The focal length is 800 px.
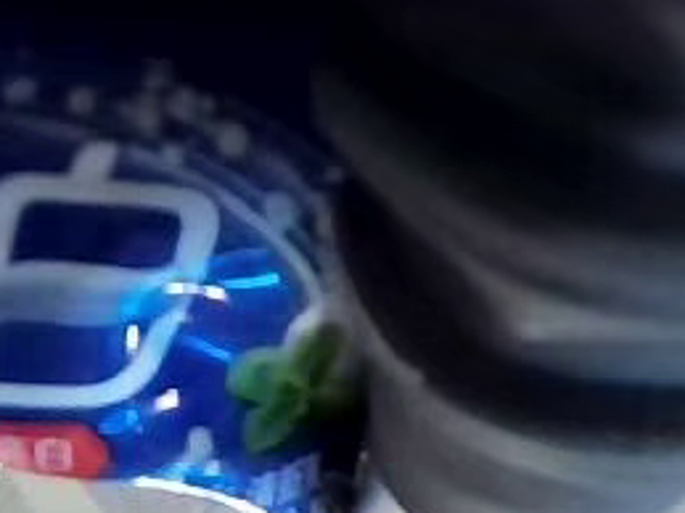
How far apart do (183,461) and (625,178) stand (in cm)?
8.4

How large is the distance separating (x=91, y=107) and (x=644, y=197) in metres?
0.06

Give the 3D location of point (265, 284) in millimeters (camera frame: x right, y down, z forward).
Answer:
(-10, 4, 105)

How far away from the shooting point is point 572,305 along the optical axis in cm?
10.9

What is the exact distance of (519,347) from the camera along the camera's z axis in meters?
0.12

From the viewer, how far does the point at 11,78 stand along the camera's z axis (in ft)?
0.29

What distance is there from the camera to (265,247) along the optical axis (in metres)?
0.10

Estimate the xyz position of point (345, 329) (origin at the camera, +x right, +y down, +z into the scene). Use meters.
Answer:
(0.000, 0.010, 0.108)

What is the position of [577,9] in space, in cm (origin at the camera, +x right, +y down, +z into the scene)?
(2.3, -2.4, 8.7)

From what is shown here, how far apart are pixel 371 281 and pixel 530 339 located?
32mm

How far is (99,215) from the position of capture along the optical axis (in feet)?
0.30

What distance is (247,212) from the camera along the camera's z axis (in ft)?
0.30

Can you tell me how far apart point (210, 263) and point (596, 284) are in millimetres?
68

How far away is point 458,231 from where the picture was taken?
10.2 centimetres

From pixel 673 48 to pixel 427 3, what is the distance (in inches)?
1.00

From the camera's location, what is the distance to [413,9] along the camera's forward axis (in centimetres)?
9.5

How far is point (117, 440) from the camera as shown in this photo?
0.13 m
